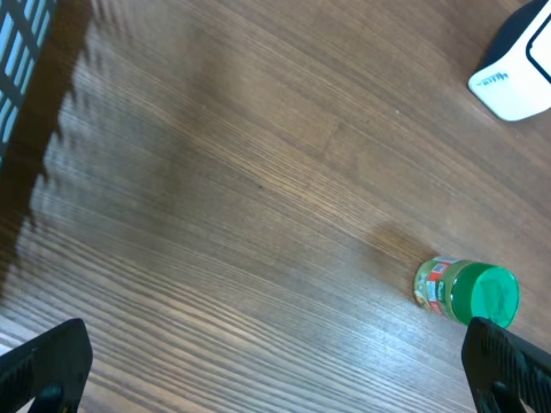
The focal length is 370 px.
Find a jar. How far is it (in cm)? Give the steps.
Location: (465, 288)
Endpoints: (462, 322), (471, 261)
Span in the image = sqrt((471 - 462)^2 + (322 - 261)^2) = 62 px
Real span ≈ 6.0 cm
Distance = focal length * real span / span in the image = 370 * 6.0 / 62 = 35.8 cm
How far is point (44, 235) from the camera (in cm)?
30.8
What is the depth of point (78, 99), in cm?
31.7
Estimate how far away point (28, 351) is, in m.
0.074
